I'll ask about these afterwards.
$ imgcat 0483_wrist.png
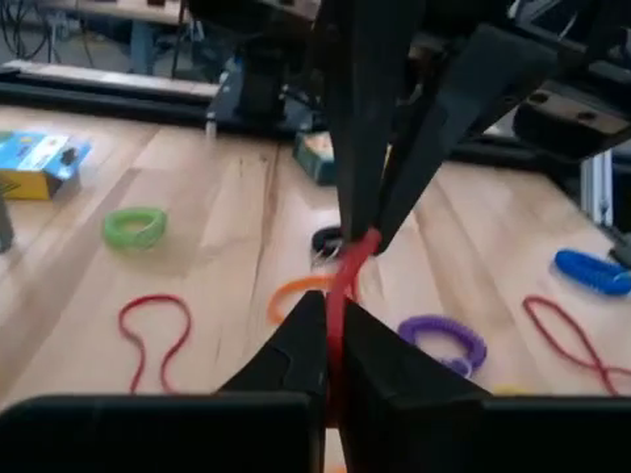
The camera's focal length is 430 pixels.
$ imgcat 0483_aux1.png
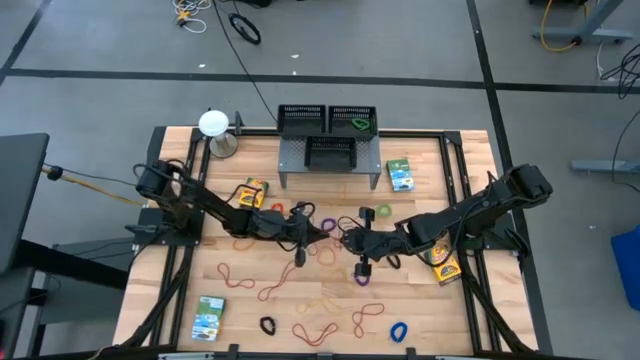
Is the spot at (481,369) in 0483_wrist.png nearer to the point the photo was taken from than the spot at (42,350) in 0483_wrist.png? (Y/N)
N
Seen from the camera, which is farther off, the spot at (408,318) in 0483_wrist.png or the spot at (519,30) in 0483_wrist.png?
The spot at (408,318) in 0483_wrist.png
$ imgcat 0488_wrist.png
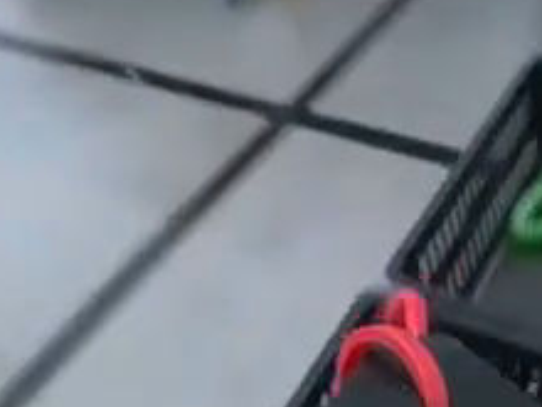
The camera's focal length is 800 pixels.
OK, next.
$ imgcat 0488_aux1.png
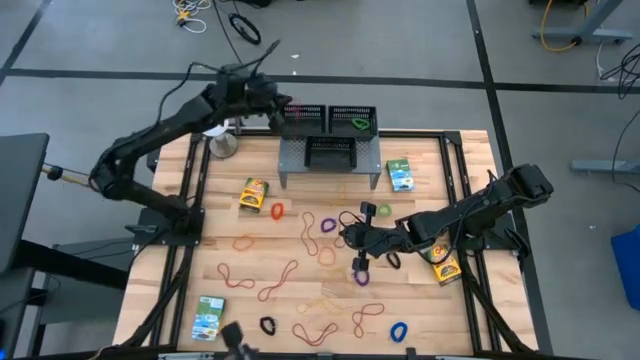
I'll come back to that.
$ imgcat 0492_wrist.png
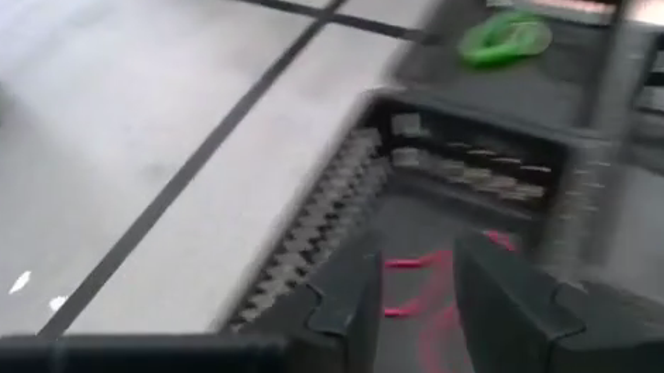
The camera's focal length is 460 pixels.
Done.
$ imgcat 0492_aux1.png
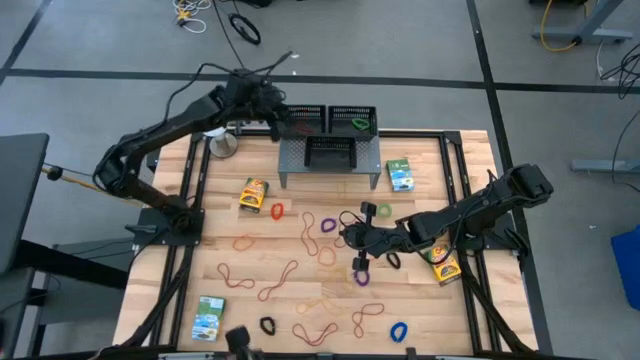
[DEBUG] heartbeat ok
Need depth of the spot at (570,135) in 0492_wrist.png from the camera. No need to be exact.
Approximately 0.20 meters
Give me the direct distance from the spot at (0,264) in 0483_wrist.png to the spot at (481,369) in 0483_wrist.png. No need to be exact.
Approximately 0.32 meters
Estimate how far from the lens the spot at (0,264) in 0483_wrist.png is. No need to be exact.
Approximately 0.27 meters
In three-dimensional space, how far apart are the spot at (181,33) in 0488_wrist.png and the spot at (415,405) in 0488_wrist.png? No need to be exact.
Approximately 2.54 meters
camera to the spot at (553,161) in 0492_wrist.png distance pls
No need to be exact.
Approximately 0.21 meters
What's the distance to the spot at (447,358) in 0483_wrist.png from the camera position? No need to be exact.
Approximately 0.26 meters
